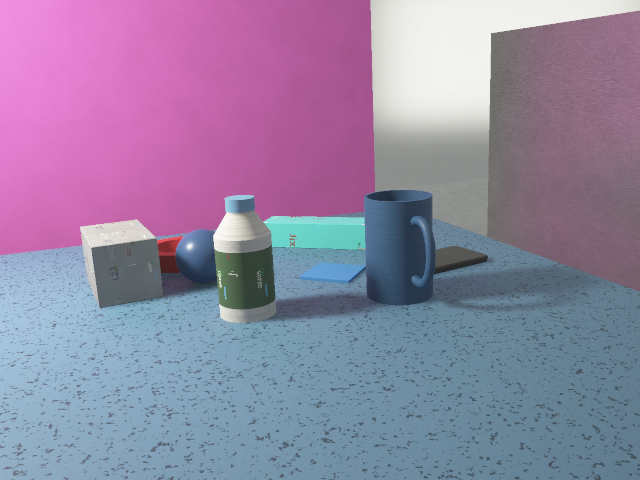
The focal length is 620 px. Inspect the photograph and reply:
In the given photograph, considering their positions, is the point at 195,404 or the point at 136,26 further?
the point at 136,26

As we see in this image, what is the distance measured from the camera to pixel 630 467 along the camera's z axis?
37.7cm

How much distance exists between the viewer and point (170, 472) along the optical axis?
39.4 cm

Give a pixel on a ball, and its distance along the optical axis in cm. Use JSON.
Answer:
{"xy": [197, 256], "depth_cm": 73.8}

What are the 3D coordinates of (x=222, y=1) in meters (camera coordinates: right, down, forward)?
(-0.177, -0.433, 1.135)

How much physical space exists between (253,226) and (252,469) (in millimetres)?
282

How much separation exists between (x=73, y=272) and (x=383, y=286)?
1.447 ft

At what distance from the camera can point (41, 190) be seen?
3.608 feet

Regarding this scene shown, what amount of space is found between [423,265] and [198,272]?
267 millimetres

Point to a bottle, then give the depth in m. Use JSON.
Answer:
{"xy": [244, 263], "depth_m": 0.622}

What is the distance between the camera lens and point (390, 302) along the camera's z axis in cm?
66.8

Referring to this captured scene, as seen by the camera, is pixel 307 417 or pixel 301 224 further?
pixel 301 224

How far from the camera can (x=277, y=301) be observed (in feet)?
2.285

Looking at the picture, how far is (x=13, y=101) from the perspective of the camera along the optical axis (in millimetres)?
1055

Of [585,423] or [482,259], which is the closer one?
[585,423]

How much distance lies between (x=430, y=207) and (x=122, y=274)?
35.0 centimetres

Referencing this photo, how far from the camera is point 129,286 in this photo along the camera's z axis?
71.0 cm

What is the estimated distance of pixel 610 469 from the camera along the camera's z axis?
14.81 inches

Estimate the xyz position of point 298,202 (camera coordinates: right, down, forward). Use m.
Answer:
(-0.044, -0.076, 1.268)
